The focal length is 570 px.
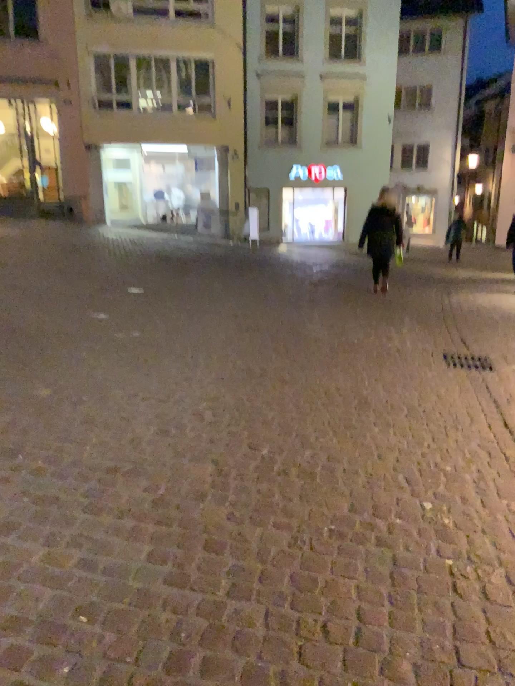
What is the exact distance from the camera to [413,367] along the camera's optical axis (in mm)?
4457

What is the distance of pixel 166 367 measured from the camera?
13.6 feet

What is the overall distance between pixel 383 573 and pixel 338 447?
1.04 m

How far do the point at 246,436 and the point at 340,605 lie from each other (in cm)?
131

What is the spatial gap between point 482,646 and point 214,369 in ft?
8.89

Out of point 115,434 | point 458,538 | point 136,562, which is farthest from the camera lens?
point 115,434

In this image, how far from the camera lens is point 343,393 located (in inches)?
150

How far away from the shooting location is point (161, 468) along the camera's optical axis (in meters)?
2.66

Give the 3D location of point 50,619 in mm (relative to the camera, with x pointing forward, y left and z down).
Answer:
(1717, 617, 852)

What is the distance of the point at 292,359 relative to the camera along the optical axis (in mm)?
4535

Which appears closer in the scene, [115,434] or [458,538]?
[458,538]

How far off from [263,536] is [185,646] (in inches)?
24.2

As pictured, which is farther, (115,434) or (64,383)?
(64,383)

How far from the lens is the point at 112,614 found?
1748mm

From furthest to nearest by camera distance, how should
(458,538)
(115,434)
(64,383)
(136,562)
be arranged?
(64,383)
(115,434)
(458,538)
(136,562)

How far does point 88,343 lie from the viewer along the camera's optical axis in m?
4.63

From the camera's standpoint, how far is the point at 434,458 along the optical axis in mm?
2955

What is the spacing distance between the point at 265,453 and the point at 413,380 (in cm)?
169

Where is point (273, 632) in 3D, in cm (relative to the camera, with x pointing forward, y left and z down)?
(171, -5, 89)

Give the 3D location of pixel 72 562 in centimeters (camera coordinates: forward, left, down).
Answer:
(196, 63, 78)

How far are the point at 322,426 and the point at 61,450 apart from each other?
4.62 feet

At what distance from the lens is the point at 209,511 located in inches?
91.9
